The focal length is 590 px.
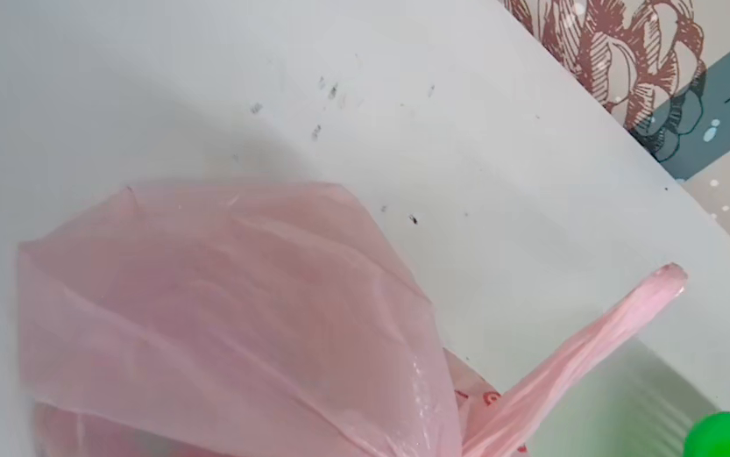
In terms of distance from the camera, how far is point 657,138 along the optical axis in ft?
2.003

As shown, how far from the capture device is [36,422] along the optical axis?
0.260m

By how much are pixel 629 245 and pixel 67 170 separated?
1.468 feet

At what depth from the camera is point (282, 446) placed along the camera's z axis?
17.0 cm

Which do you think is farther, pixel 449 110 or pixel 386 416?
pixel 449 110

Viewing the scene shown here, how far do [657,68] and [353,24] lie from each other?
0.309 meters

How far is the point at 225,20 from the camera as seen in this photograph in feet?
1.326

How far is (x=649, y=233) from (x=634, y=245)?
3.2 cm

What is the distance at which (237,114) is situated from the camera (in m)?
0.379

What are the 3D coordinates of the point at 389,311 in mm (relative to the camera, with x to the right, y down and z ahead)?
(9, 27, 199)

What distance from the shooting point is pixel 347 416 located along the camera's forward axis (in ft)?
0.573

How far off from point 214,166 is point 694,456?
1.057 feet

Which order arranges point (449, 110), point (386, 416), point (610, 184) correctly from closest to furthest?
point (386, 416) < point (449, 110) < point (610, 184)

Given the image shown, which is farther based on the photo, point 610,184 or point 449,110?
point 610,184

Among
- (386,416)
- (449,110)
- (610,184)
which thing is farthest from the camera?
(610,184)

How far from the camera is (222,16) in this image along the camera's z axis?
403 mm

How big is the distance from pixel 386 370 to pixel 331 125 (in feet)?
0.821

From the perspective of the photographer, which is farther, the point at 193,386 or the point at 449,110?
the point at 449,110

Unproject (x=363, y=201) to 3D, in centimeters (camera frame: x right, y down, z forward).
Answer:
(0.1, -1.4, 40.0)

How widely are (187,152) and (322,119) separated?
0.313 ft

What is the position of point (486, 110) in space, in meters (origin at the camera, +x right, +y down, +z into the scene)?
(0.104, -0.089, 0.499)

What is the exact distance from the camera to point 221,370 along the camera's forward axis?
180 mm

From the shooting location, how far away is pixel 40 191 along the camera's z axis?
12.09 inches
